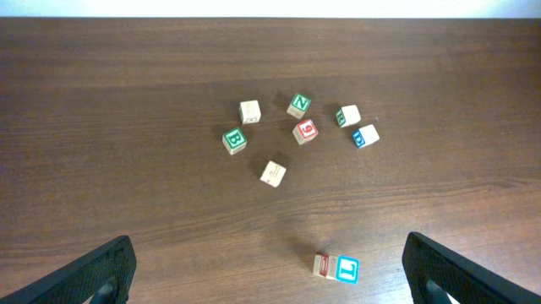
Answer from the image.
What's the along-axis gap between the gripper tips and the pale block seen at (x=250, y=112)? No need to be exact.
Roughly 0.38 meters.

So is the pale block seen at (x=250, y=112) left of the fingers, or right of them?
Left.

